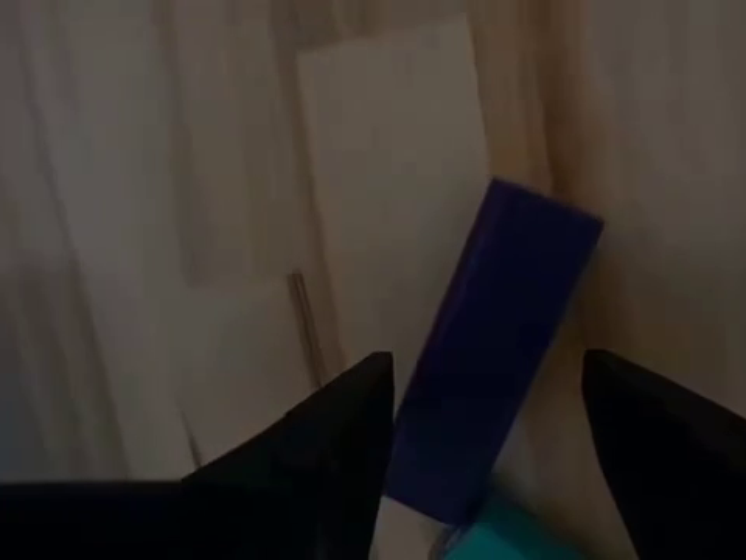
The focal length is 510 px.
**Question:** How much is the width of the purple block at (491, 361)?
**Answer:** Best guess: 25 mm.

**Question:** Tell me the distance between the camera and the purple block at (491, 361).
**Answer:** Somewhere near 111 mm.

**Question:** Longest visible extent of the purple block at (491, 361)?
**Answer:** It's about 78 mm long.

